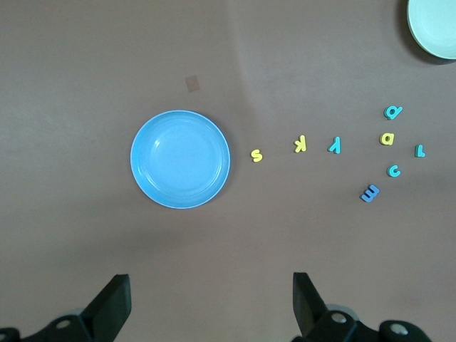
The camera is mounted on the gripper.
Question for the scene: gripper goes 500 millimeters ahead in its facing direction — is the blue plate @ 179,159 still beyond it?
No.

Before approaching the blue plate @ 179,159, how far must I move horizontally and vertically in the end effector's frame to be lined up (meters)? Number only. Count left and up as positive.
[0.094, 0.057]

